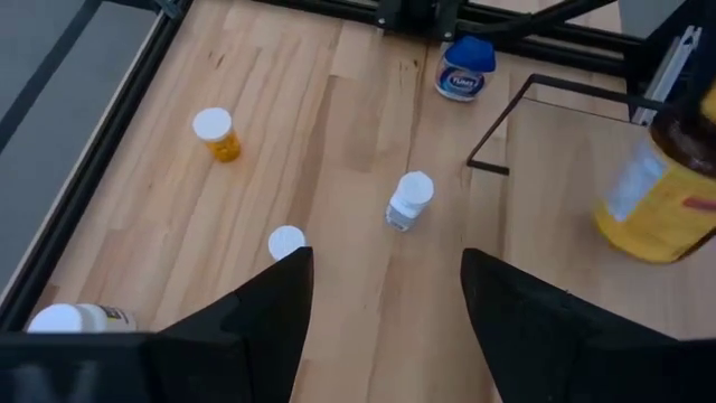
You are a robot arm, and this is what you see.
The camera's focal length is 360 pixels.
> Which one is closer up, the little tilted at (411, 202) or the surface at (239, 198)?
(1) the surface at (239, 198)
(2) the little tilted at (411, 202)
2
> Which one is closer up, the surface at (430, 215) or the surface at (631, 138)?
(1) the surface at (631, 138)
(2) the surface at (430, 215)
1
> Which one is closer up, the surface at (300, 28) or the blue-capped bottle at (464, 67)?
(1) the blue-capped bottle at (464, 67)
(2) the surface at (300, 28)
1
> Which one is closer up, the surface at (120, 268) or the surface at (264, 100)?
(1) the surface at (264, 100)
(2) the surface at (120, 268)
2
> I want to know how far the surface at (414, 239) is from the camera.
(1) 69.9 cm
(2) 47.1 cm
2
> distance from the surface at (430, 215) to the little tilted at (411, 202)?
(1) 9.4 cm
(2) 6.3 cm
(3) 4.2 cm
1
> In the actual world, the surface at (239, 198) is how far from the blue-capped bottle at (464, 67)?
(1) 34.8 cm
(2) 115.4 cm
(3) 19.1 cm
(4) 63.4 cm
1
